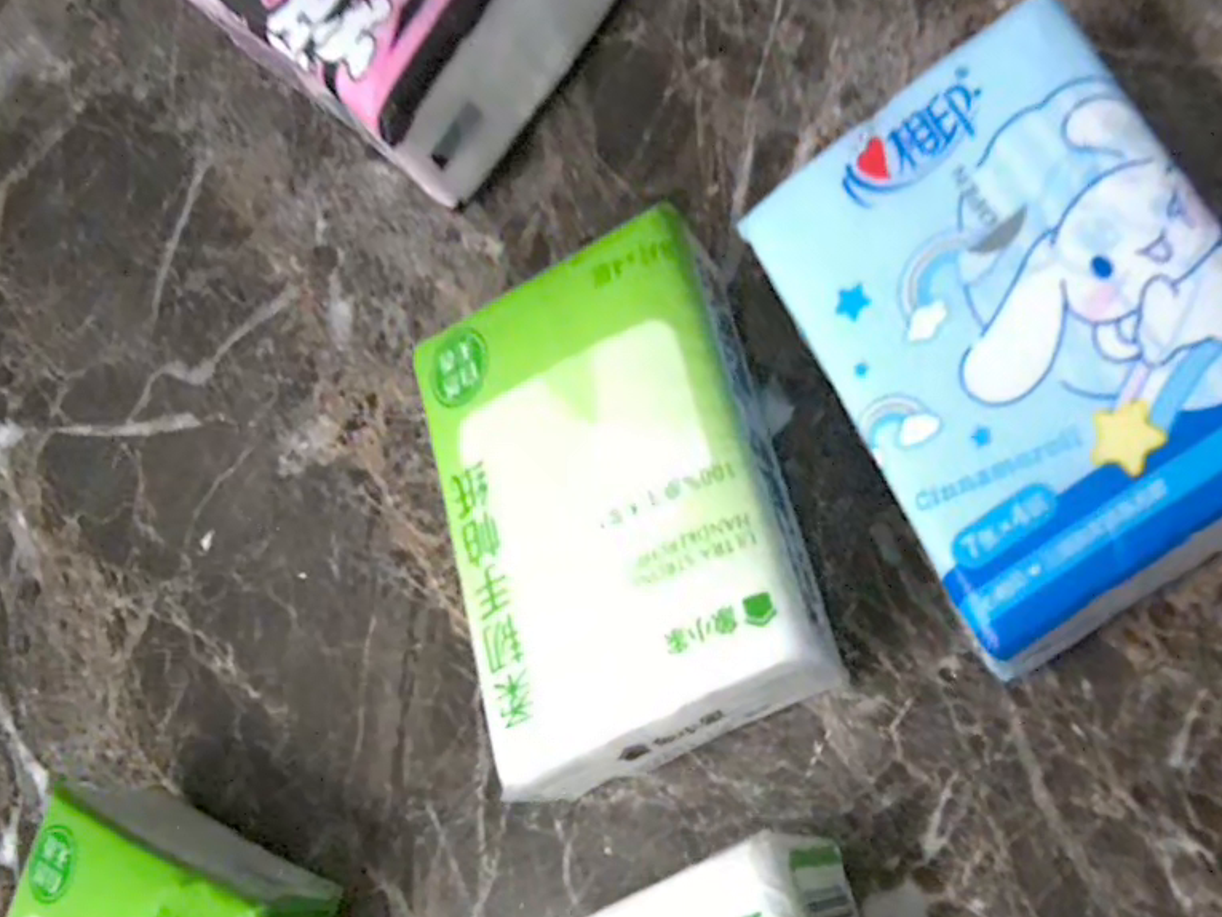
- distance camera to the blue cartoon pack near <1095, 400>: 13.7 cm
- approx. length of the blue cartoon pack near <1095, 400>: 7.3 cm
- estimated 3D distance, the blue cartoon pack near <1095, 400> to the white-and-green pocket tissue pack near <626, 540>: 6.7 cm
